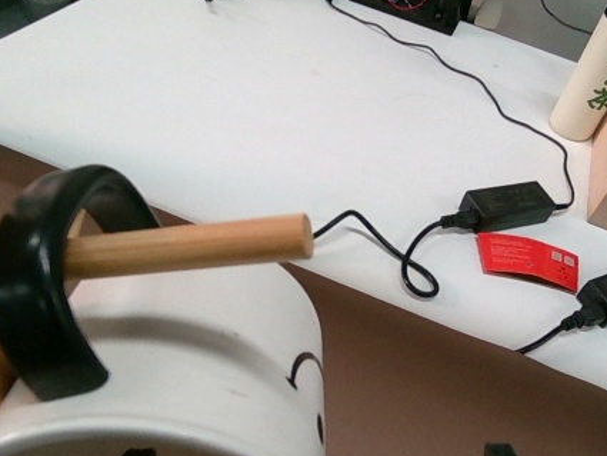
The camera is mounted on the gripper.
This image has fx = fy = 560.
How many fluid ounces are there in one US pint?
16 US fluid ounces
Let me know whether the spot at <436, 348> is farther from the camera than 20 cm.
Yes
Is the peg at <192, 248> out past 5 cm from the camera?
Yes
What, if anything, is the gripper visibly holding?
Nothing is visibly held.
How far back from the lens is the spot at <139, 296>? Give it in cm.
15.2 cm
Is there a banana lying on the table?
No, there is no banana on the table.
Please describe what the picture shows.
A white mug with a black handle is in the foreground with a wooden rod passing through its handle, beside a white table bearing a black power adapter, cables and a red card.
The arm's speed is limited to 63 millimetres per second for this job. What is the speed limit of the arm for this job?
The arm's speed limit is 63 millimetres per second.
